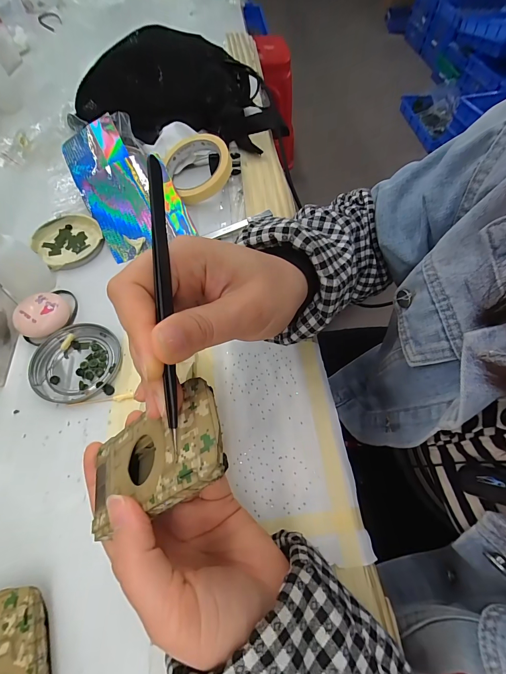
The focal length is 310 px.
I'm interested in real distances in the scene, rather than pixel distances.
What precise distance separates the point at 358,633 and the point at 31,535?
226 mm

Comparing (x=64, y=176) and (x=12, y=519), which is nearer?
(x=12, y=519)

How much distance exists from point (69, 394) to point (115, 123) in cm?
33.1

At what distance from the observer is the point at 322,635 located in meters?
0.136

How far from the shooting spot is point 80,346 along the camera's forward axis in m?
0.304

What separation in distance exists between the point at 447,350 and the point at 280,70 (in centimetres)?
178.3

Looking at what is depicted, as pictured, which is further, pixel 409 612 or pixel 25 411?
pixel 25 411

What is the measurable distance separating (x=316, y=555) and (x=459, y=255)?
219mm

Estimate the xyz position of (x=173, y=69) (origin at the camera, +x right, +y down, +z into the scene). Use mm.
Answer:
(-117, -392, 450)

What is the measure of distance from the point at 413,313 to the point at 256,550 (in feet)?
0.688

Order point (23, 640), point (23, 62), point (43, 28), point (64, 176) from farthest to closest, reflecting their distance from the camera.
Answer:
1. point (43, 28)
2. point (23, 62)
3. point (64, 176)
4. point (23, 640)

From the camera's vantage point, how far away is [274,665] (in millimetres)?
124

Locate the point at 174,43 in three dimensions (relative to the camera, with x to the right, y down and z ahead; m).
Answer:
(-0.113, -0.425, 0.445)

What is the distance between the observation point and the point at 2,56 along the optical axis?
60.0cm

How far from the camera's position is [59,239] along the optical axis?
37.2cm

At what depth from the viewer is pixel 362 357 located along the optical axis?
48.2 cm

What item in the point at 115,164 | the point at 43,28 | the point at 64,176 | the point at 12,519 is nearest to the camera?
the point at 12,519

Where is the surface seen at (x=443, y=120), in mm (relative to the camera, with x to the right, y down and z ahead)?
(1214, -1380, 1961)

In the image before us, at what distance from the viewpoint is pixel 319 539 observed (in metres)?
0.227

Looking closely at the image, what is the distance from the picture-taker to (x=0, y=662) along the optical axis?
0.581 feet

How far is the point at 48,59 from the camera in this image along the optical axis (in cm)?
77.3

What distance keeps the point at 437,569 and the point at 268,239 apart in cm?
31.4

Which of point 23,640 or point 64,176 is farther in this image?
point 64,176
